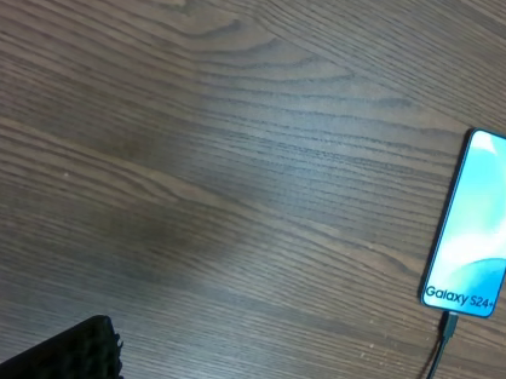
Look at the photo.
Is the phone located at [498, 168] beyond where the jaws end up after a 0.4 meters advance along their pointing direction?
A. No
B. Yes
A
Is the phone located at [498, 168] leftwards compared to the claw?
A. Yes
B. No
B
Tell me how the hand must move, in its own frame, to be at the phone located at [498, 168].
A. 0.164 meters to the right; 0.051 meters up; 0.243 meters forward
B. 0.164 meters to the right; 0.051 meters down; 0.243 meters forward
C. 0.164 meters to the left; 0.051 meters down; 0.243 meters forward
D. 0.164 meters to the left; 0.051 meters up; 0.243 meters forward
B
